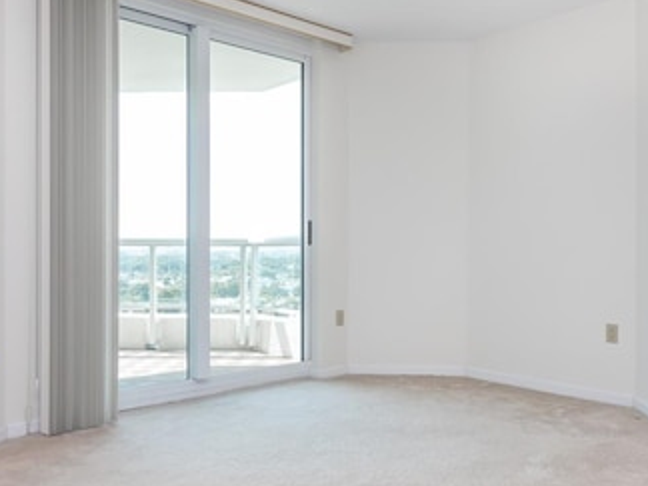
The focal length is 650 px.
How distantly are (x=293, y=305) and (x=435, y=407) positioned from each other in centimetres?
128

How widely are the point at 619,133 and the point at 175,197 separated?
2526 mm

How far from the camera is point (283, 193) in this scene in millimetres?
4318

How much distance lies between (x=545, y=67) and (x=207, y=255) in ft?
7.64

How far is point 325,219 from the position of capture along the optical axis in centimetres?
435

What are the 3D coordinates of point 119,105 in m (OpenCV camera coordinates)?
(-1.04, -0.70, 3.41)

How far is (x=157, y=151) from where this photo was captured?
368 centimetres

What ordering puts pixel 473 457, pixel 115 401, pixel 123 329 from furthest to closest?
1. pixel 123 329
2. pixel 115 401
3. pixel 473 457

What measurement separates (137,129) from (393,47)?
6.09 feet

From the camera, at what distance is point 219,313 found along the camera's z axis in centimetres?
400

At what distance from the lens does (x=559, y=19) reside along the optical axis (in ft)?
12.7

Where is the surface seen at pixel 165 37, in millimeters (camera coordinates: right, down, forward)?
(-881, -1151, 3729)

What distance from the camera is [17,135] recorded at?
302cm

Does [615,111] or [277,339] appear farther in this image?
[277,339]

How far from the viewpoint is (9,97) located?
3.00 m

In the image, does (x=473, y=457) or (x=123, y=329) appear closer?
(x=473, y=457)

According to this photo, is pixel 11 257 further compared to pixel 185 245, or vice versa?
pixel 185 245

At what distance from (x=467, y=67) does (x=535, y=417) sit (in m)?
2.36

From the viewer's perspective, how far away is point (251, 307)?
14.0ft

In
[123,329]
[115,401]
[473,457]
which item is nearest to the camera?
[473,457]

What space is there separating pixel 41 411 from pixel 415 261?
2.45 m

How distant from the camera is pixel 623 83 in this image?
3564 mm

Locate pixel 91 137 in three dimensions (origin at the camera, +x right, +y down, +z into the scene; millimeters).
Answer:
(-1098, -501, 3172)
